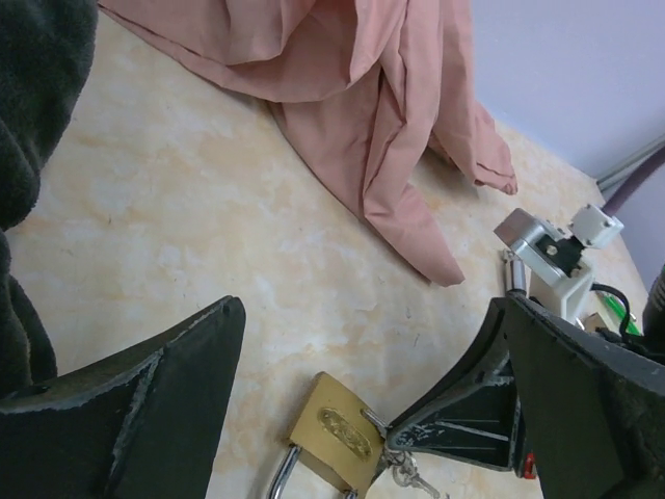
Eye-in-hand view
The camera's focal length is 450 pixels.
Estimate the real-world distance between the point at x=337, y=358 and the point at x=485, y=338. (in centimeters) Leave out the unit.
10.8
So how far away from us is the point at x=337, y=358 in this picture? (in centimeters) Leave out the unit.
32.7
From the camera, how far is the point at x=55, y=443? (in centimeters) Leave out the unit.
6.5
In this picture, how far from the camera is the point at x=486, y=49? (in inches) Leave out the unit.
25.4
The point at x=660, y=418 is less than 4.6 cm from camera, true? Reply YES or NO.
NO
